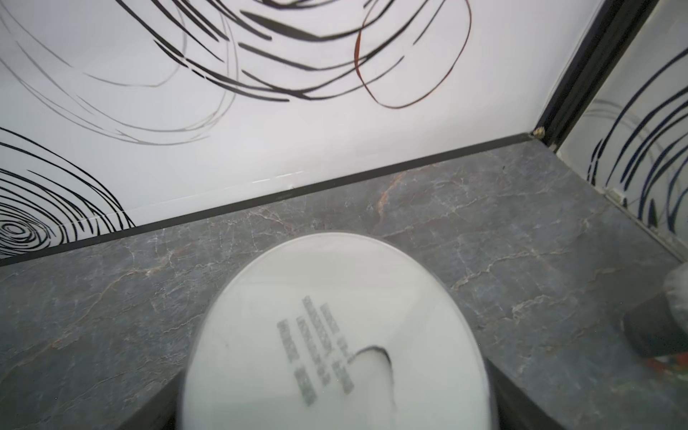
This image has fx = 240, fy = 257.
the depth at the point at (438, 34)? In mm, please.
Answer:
248mm
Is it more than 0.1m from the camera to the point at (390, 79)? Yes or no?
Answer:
yes
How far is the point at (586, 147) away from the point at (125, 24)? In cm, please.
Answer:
53.4cm
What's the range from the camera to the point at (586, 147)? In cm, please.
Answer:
32.1cm
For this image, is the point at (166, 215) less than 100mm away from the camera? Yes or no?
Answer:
no
